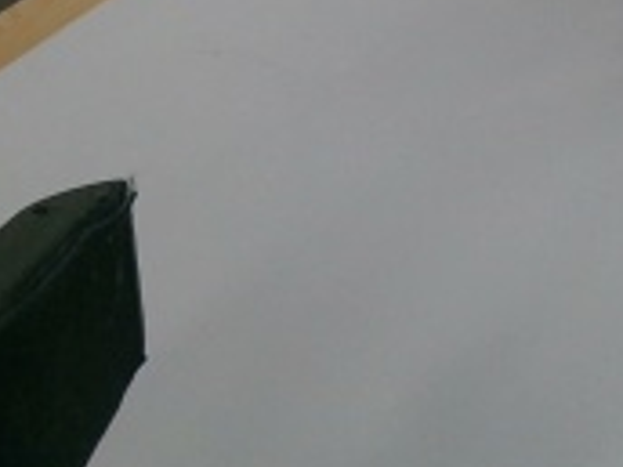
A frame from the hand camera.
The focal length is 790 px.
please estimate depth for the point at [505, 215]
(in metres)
0.280 m

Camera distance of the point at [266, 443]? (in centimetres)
25.5 cm

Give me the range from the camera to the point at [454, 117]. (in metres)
0.316 m

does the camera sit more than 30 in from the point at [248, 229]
no

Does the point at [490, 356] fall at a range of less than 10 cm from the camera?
no

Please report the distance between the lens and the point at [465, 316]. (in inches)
10.3 in

